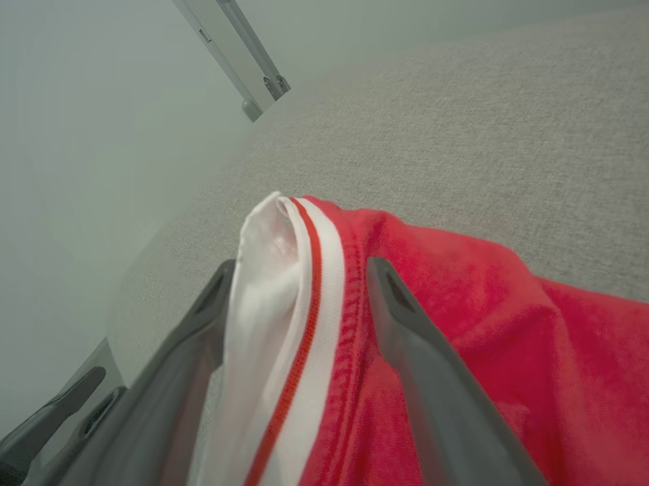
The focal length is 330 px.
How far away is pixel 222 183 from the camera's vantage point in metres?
0.425

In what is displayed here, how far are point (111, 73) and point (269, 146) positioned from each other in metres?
0.629

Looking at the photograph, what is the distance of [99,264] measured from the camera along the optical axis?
2.572 ft

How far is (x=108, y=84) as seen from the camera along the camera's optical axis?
29.66 inches

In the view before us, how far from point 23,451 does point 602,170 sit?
0.362 metres

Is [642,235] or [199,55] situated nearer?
[642,235]

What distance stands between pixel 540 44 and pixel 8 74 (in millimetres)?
890

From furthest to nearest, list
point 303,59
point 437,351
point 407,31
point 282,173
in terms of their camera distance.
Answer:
point 303,59
point 407,31
point 282,173
point 437,351

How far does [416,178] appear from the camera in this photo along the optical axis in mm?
240

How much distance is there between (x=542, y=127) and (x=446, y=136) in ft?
0.195

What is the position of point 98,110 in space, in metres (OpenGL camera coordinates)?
(-0.546, 0.323, -0.752)

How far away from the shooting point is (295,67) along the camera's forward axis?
3.204 ft

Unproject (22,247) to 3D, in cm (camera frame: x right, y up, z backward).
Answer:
(-64.4, -1.0, -64.5)

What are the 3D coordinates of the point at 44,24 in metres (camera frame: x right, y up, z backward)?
(-0.585, 0.462, -0.625)

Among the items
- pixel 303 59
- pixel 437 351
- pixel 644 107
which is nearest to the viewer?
pixel 437 351

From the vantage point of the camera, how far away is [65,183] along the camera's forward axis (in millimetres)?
715

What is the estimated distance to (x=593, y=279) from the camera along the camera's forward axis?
150mm

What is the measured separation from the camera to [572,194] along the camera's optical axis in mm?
177

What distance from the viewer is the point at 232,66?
3.131 feet

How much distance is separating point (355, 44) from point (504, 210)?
2.473ft

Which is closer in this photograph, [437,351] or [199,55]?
[437,351]

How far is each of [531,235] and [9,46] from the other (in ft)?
3.051

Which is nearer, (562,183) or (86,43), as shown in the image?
(562,183)
